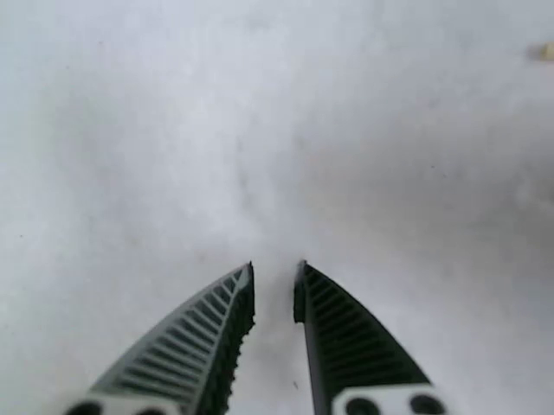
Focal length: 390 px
Prompt: What distance separates the surface at [551, 104] from the camera?
A) 3 in
B) 5 in
Response: B)

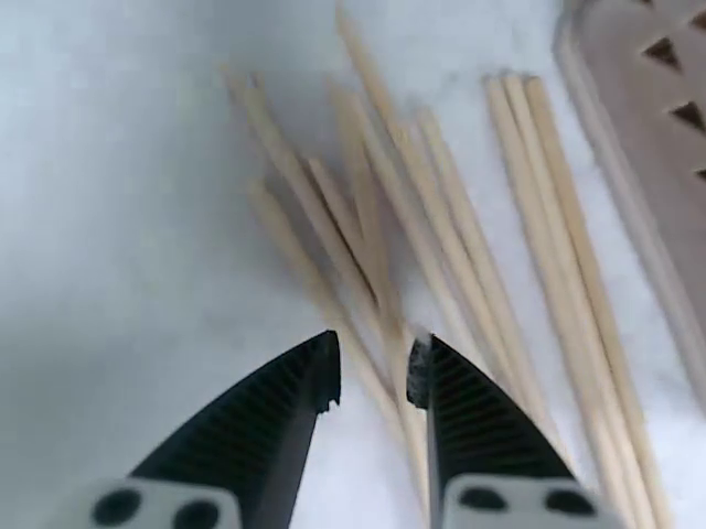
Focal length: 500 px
Prompt: What distance separates the surface at [84, 423] from the camera?
A) 6 in
B) 12 in
C) 3 in
Response: A)

